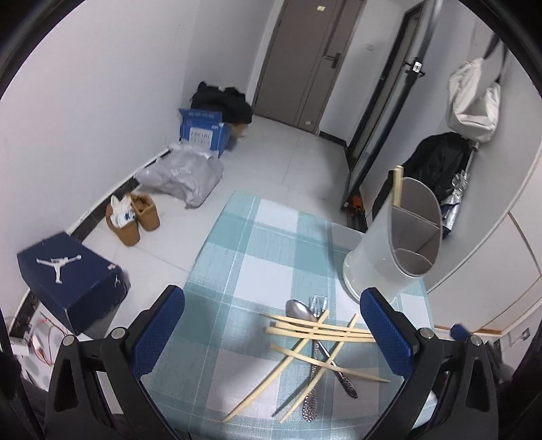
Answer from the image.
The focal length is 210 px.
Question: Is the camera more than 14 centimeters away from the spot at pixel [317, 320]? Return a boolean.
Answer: True

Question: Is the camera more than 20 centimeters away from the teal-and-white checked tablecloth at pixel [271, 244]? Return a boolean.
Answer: True

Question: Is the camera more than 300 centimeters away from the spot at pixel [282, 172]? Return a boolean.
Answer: False

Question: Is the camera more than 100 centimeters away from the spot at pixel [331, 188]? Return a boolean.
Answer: True

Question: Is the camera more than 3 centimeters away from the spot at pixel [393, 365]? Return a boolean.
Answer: True

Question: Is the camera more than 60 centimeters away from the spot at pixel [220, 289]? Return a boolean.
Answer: False

